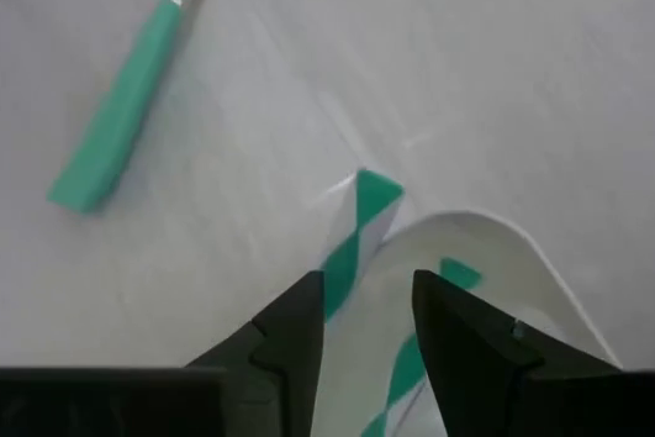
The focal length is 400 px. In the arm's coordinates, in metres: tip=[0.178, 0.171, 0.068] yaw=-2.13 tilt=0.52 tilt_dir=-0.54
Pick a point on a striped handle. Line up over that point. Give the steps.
Striped handle: at (354, 233)
Going straight down, the gripper lands at: (355, 281)
Error right in the image ≈ 0.000 m
Error up in the image ≈ 0.022 m
Image right, in the arm's axes = (cos(yaw), sin(yaw)) = (cos(-2.13), sin(-2.13)) = (-0.531, -0.848)
Image up, in the arm's axes = (-sin(yaw), cos(yaw)) = (0.848, -0.531)
Move = error right × image right + error up × image up = 0.000 × (-0.531, -0.848) + 0.022 × (0.848, -0.531) = (0.019, -0.012) m
Target = tip + move = (0.178, 0.171) + (0.019, -0.012) = (0.197, 0.159) m
Length of the move = √(0.019² + (-0.012)²) = 0.022 m
Lined up already (within 0.02 m)? 0.022 ≥ 0.02, so no
